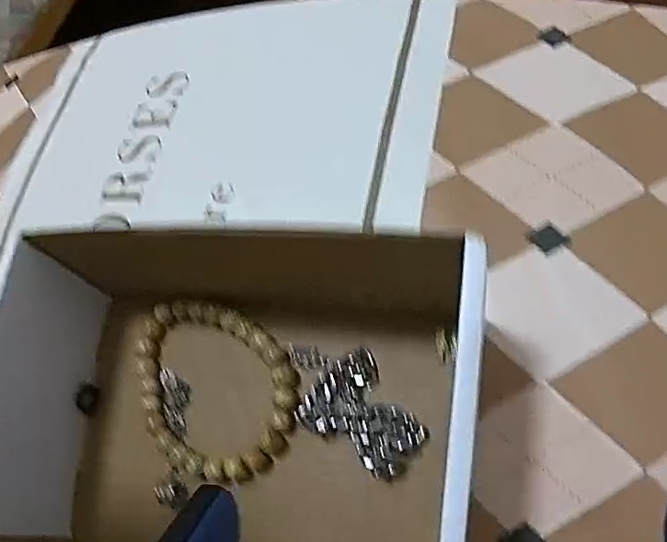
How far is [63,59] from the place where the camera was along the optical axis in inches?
14.48

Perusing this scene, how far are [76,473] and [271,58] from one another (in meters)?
0.234

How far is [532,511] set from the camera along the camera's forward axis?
18.1 cm

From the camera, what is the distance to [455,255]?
164 millimetres

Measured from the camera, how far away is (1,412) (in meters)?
0.191

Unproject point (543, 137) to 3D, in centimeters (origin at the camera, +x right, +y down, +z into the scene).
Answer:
(9.3, -6.3, 24.1)

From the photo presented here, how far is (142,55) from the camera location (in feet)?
1.112

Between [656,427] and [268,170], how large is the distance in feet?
0.673

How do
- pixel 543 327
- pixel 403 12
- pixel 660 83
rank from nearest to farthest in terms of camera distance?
pixel 543 327 < pixel 660 83 < pixel 403 12

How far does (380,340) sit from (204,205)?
4.48 inches

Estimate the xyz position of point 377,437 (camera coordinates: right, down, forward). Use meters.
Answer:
(0.015, 0.061, 0.203)

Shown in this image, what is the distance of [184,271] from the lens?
0.698 ft

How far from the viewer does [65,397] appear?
0.230 meters

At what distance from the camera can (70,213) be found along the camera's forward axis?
0.978 feet

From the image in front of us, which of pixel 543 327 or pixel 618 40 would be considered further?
pixel 618 40

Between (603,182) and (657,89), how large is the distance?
0.223ft

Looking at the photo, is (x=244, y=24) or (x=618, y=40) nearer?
(x=618, y=40)

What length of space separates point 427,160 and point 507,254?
58 mm

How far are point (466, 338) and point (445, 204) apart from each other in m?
0.109

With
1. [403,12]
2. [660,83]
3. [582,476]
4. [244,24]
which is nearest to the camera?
[582,476]

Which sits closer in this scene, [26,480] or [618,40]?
[26,480]

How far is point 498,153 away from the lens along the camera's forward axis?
0.243m

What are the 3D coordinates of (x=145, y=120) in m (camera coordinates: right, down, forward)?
(-0.111, -0.088, 0.310)
